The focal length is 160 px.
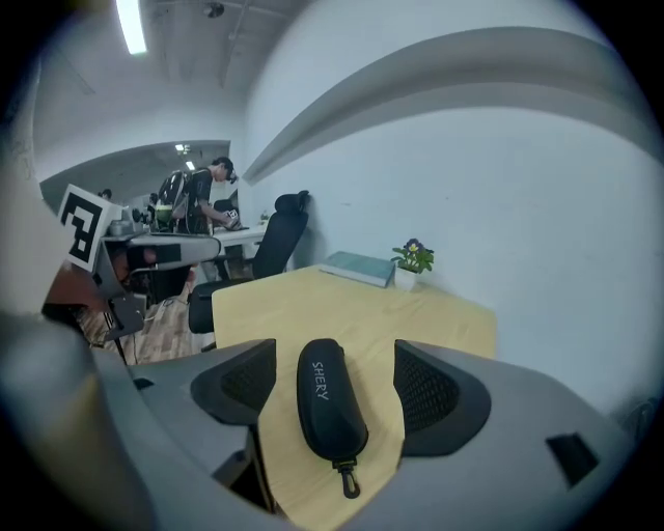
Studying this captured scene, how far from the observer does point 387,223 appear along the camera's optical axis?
0.591m

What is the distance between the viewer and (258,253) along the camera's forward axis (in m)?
1.143

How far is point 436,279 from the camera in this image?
1.569 ft

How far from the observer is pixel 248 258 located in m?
2.705

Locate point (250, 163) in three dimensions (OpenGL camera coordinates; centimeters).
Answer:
(-95.9, 118.3, -153.4)

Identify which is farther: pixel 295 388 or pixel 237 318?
pixel 237 318

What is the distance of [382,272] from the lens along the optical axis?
0.499 m

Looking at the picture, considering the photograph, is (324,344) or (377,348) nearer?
(324,344)

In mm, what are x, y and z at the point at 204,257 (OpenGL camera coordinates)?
(-144, 7, -149)

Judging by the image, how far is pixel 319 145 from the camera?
2.636ft

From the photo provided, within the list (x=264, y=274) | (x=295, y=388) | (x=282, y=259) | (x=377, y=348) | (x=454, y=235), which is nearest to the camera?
(x=295, y=388)

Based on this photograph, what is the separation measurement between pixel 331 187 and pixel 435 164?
0.536 meters

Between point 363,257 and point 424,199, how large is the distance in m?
0.312

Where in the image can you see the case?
(329, 389)

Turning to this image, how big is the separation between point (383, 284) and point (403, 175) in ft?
1.296

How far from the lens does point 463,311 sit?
35.6 cm

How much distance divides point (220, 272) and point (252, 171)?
5.102 feet

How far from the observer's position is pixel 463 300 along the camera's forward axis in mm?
406
